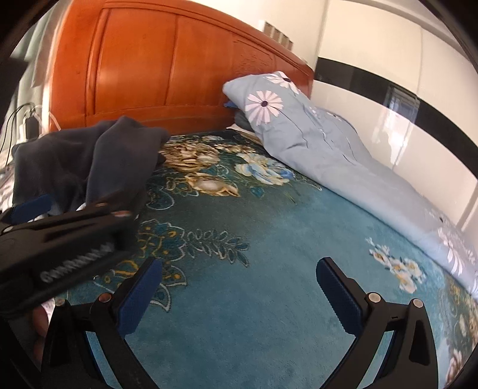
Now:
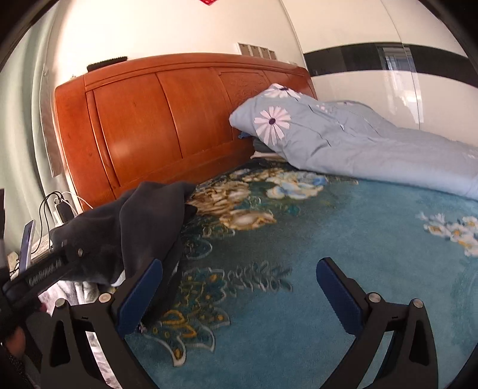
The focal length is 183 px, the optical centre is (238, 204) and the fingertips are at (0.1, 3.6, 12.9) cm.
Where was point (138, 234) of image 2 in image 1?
[107, 168]
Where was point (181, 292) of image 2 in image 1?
[138, 242]
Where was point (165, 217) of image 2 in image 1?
[140, 160]
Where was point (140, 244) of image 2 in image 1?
[108, 181]
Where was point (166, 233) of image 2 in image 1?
[136, 175]
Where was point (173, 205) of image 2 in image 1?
[149, 149]
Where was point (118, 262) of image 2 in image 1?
[77, 196]
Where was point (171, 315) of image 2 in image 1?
[125, 266]
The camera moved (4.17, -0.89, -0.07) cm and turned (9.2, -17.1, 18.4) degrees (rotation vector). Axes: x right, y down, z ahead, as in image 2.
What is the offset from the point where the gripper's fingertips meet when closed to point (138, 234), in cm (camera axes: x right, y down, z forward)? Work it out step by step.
In image 1: (107, 168)
Lens distortion: too large to triangulate
Estimated depth ≈ 23.8 cm
Right of the camera ≈ -14.7 cm
Down from the camera ≈ 4.4 cm
Offset = (right, down, depth) − fingertips = (-14.7, 4.4, 23.8) − (0.1, 3.6, 12.9) = (-14.8, 0.8, 10.9) cm
Between the fingers? no
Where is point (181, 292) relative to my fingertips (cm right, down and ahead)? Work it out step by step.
In image 1: (138, 242)
Lens distortion: too large to triangulate
Estimated depth ≈ 23.6 cm
Right of the camera ≈ -8.3 cm
Down from the camera ≈ 12.8 cm
Offset = (right, down, depth) − fingertips = (-8.3, 12.8, 23.6) − (0.1, 3.6, 12.9) = (-8.4, 9.2, 10.7) cm
Between the fingers? no
